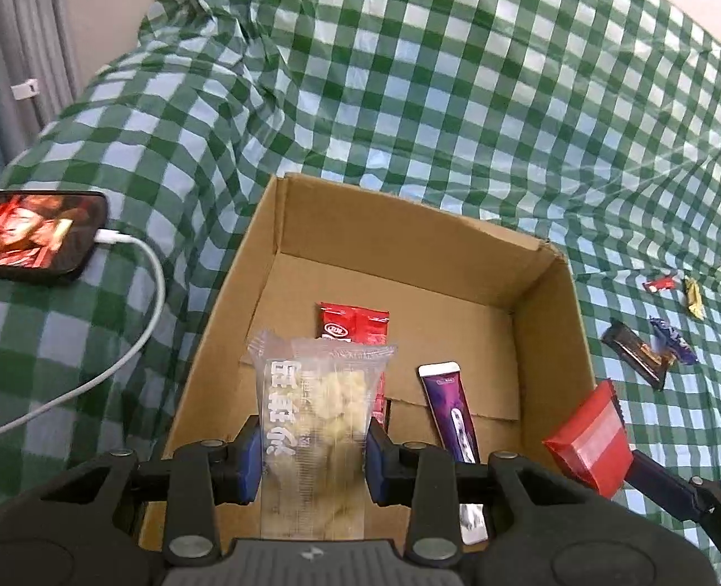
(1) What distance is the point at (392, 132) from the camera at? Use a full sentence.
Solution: From where the picture was taken, the point at (392, 132) is about 22.5 in away.
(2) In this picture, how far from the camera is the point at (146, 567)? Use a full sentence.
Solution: From the viewpoint of this photo, the point at (146, 567) is 1.8 in away.
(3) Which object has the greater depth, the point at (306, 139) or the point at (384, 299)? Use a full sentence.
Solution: Looking at the point at (306, 139) and the point at (384, 299), the one further back is the point at (306, 139).
